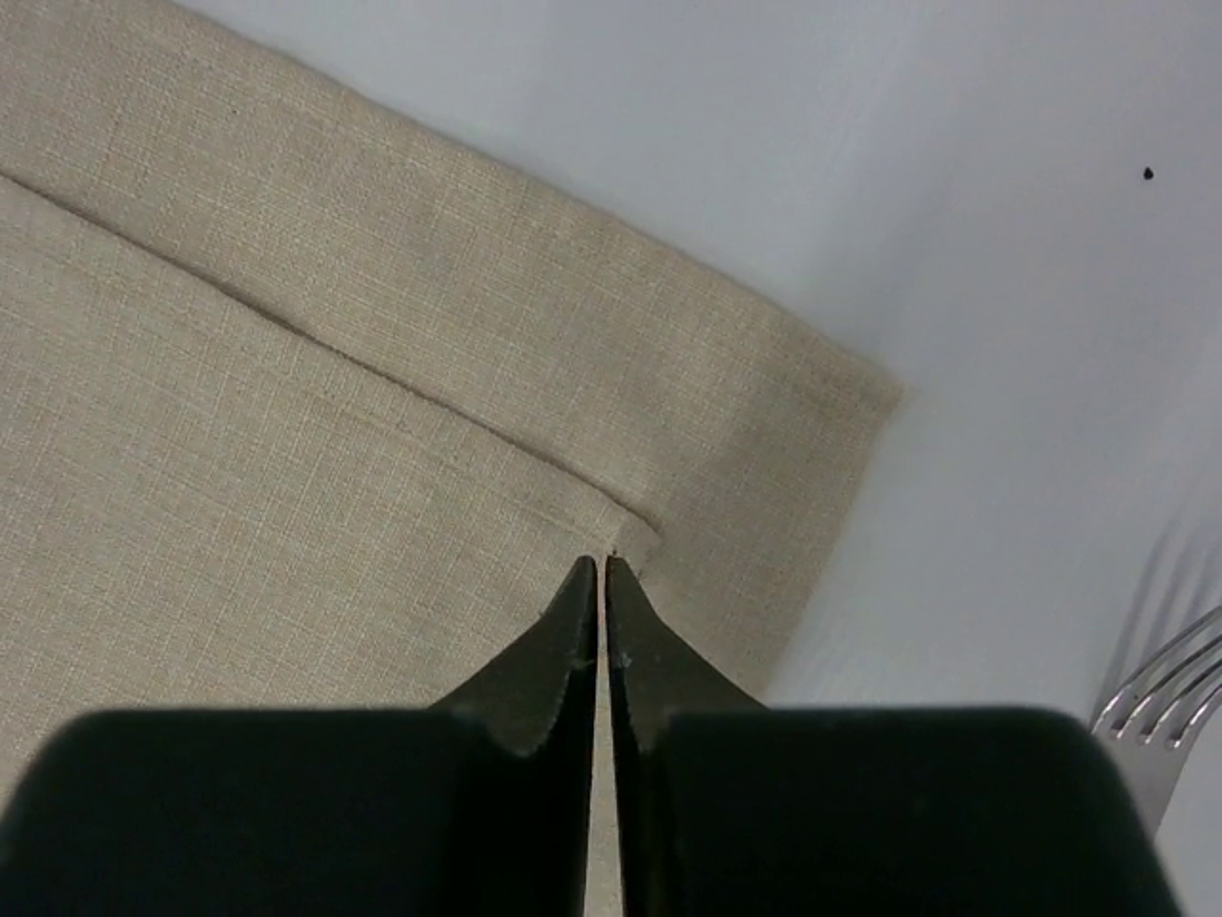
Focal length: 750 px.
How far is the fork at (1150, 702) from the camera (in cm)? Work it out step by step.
Actual size: about 2.2 cm
Opposite edges: (1120, 687), (1202, 728)
Size in pixels = sqrt((1202 - 1120)^2 + (728 - 687)^2) = 92 px
Depth = focal length * actual size / size in pixels = 750 * 2.2 / 92 = 17.9 cm
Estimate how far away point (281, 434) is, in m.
0.168
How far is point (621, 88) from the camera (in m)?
0.158
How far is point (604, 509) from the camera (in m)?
0.171
